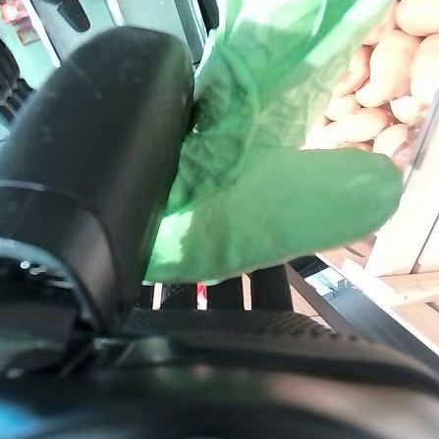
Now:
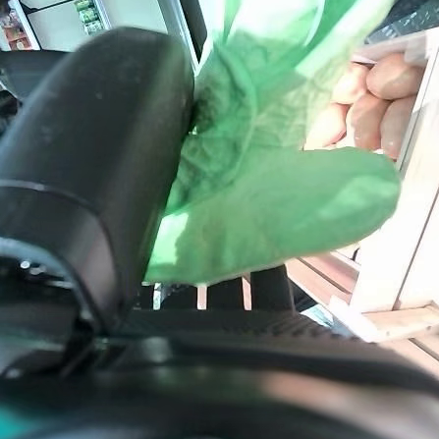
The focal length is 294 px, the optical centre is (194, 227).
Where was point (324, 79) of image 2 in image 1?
moved
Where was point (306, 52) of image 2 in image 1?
moved
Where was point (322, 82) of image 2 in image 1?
moved
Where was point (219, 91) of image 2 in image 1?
moved
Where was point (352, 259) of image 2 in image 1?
hidden
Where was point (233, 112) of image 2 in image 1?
moved
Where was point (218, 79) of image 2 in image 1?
moved
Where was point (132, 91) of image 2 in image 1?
on the gripper
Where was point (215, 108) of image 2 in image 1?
moved
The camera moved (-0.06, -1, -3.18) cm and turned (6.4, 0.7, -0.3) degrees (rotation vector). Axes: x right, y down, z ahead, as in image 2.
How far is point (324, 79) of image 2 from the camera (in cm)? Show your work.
Match in image 1: it moved, so can't triangulate
Estimated depth: about 9.2 cm
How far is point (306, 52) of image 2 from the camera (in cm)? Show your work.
Match in image 1: it moved, so can't triangulate
Estimated depth: about 8.9 cm
